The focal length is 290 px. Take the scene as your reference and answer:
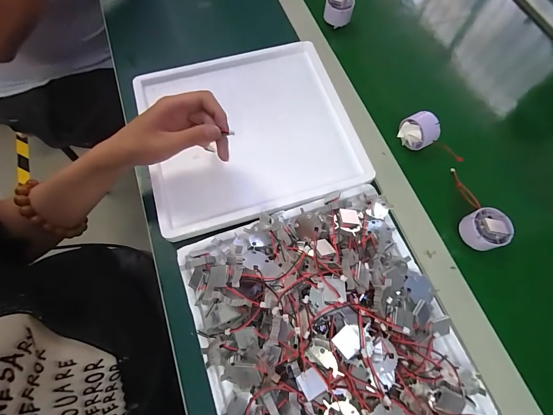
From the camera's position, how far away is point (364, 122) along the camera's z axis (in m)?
0.436

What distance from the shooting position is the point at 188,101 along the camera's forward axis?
274 millimetres

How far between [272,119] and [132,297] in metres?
0.321

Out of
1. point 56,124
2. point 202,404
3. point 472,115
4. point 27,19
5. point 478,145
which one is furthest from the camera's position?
point 472,115

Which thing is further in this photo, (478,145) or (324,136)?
(478,145)

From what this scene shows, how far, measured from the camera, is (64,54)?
597 mm

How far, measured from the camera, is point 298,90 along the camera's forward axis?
43.0 centimetres

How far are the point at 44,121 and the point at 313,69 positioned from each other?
0.634 metres

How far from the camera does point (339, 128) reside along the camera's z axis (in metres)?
0.406

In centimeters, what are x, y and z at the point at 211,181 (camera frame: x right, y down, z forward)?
(-8.6, -3.4, 37.7)

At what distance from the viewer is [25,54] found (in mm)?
578

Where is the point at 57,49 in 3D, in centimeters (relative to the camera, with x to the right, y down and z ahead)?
(-44.8, -32.3, 58.8)

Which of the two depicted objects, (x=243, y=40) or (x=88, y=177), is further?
(x=243, y=40)

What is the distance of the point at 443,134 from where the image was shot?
4.115 ft

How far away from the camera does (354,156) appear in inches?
15.34

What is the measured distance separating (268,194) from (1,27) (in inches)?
19.96

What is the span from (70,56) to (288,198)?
1.935 ft

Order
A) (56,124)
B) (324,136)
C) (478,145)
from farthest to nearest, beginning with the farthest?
(478,145), (56,124), (324,136)

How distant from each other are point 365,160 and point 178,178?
9.73 inches

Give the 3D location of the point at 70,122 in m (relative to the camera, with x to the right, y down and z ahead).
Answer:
(-0.459, -0.190, 0.642)

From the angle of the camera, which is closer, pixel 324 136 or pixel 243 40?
pixel 324 136

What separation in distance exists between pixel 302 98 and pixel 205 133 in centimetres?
20.3

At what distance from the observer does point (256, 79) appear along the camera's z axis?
0.439 metres
